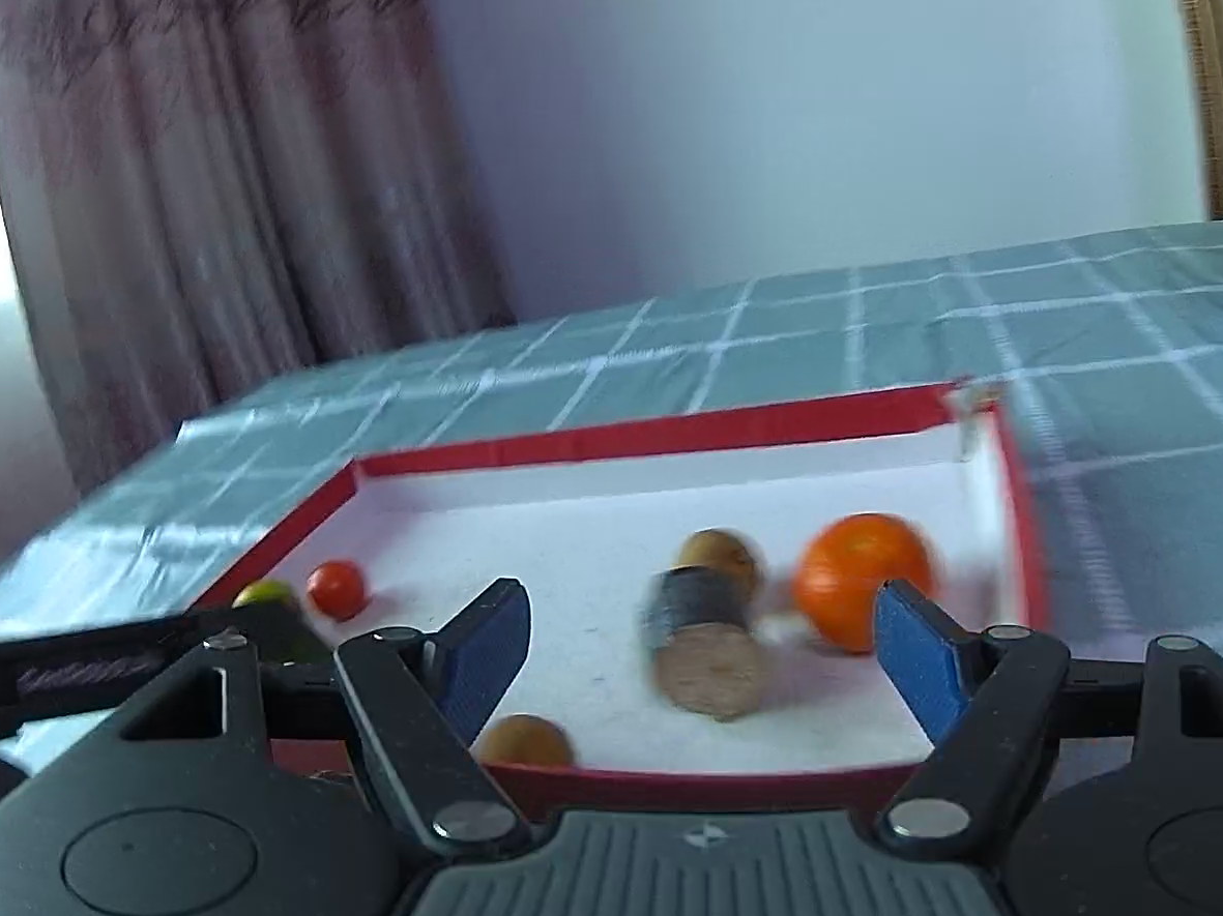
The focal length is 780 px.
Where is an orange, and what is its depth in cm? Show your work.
Position in the image: (857, 552)
Endpoints: (813, 623), (911, 527)
Apparent size = sqrt((911 - 813)^2 + (623 - 527)^2) = 137 px
Actual size: about 4.1 cm
Depth = focal length * actual size / apparent size = 780 * 4.1 / 137 = 23.3 cm
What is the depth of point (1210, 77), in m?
0.71
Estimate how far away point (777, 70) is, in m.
1.07
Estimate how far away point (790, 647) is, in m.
0.24
